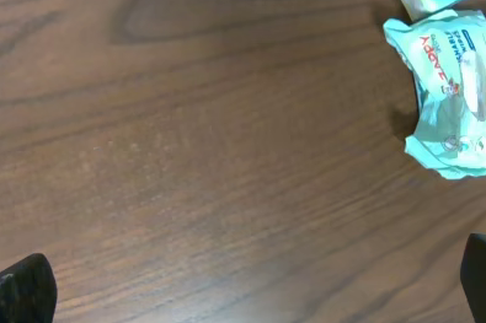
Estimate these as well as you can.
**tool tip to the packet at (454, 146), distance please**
20.3 centimeters.

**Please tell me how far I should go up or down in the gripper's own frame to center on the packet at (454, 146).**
3.9 centimeters down.

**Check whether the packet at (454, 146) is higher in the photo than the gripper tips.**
Yes.

